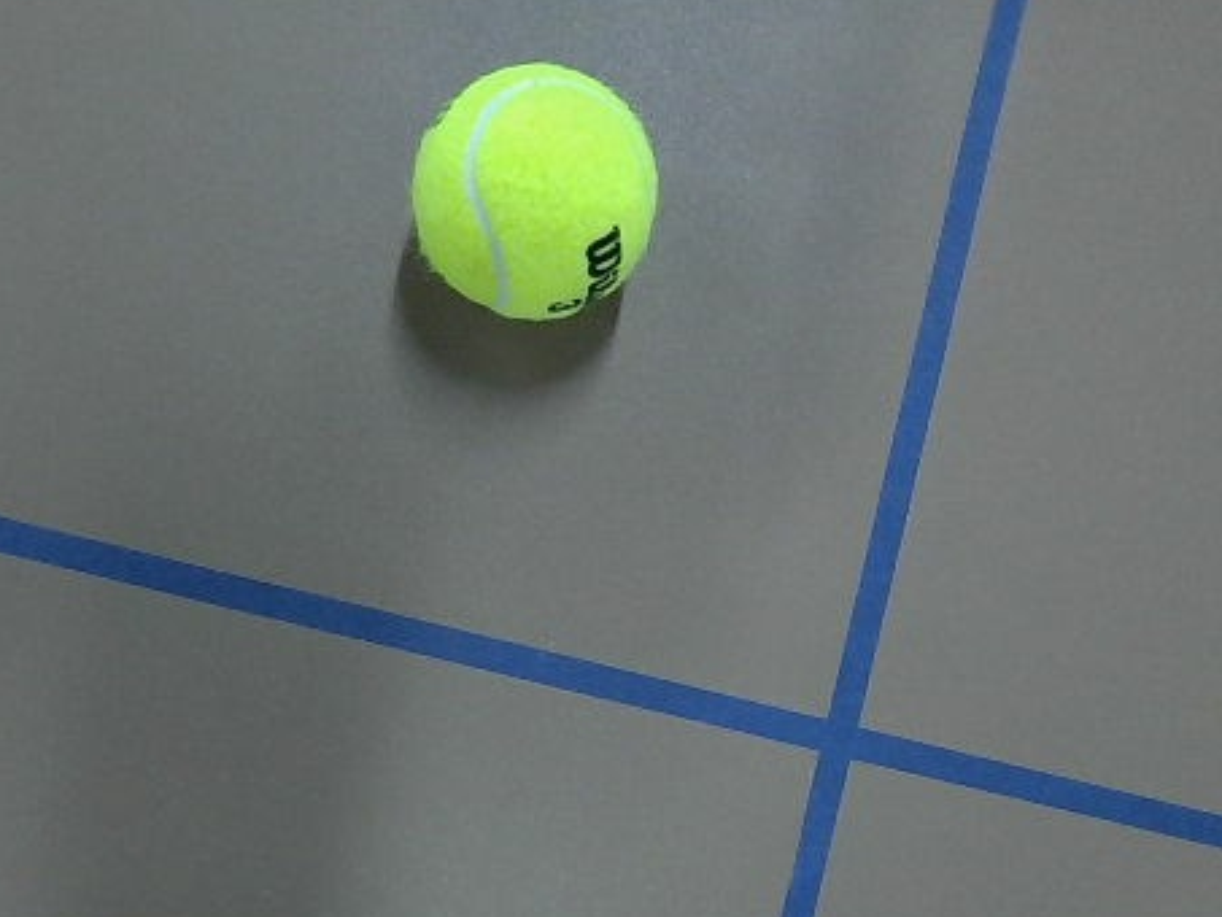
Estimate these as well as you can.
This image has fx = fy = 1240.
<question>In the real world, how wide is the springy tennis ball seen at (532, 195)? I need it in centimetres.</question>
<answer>Approx. 6 centimetres</answer>
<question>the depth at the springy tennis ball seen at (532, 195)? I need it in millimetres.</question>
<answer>Approx. 323 millimetres</answer>
